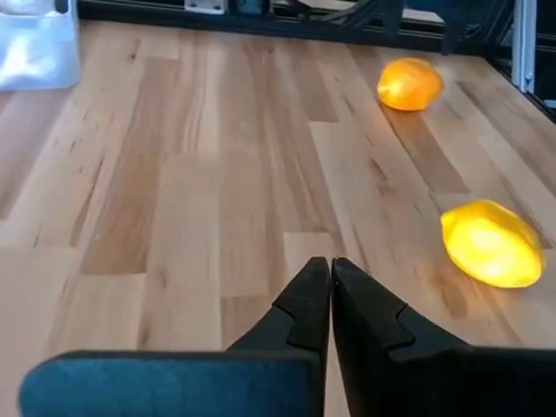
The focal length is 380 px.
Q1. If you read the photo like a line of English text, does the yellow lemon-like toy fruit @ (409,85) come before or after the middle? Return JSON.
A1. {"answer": "after"}

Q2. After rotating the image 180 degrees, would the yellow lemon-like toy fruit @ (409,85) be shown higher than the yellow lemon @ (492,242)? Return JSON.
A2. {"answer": "no"}

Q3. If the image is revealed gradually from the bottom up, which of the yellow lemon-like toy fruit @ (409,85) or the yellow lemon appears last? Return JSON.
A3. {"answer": "the yellow lemon-like toy fruit"}

